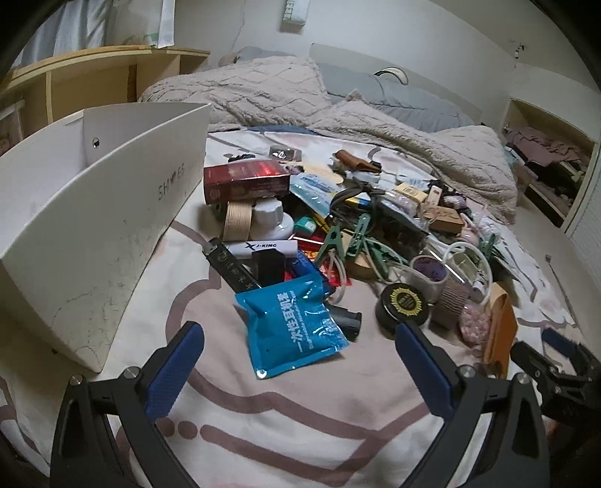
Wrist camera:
Which sits further from the lens, the black round tin at pixel column 404, row 304 or the rumpled beige blanket at pixel column 286, row 94?
Farther: the rumpled beige blanket
Could you tell me how far apart the surface at column 353, row 170 and the black round tin at pixel column 404, row 304 really are?
25.7 centimeters or so.
Estimate how far from the lens the blue sachet at pixel column 297, row 323 is.
I'd say 15.2 centimeters.
Which is at a greater distance from the camera, the surface at column 353, row 170 or the surface at column 266, row 174?
The surface at column 353, row 170 is further away.
